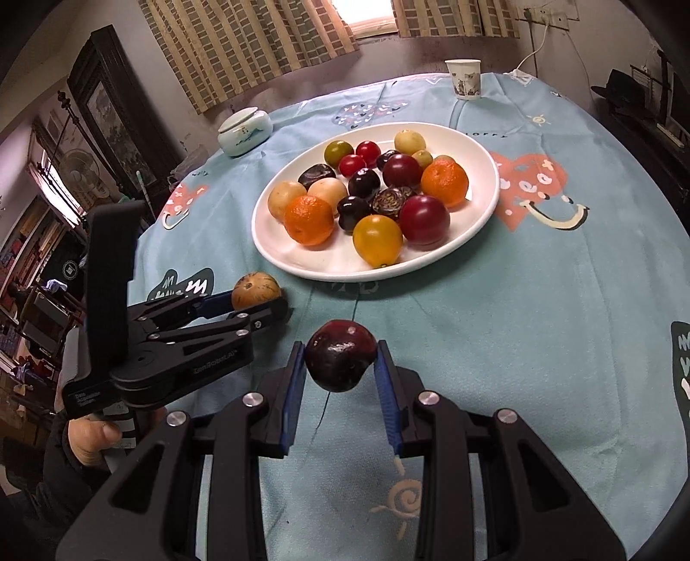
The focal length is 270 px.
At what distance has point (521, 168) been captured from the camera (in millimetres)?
230

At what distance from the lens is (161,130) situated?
1.178 m

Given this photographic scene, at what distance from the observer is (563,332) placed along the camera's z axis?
13.3 centimetres

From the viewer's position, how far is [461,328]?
0.547 feet

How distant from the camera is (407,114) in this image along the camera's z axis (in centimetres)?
40.0

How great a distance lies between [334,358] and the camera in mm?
108

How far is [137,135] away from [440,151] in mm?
1715

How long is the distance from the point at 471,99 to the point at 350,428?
0.552 m

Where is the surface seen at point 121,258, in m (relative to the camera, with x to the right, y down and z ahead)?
(-0.102, -0.011, 0.091)

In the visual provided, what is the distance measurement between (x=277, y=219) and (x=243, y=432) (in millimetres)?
245

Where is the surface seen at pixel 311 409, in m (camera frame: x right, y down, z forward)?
(-0.020, 0.087, 0.166)

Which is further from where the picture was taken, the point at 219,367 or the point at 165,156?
the point at 165,156

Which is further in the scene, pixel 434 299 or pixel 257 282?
pixel 257 282

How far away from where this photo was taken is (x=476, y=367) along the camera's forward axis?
0.484 ft

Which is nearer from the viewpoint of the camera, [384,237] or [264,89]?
[384,237]

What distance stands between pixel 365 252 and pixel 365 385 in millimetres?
94

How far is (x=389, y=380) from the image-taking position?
0.093 metres

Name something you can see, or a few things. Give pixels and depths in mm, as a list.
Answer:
- paper cup (463, 79): 350 mm
- white lidded ceramic jar (245, 131): 491 mm
- white oval plate (485, 172): 211 mm
- dark red plum (340, 354): 108 mm
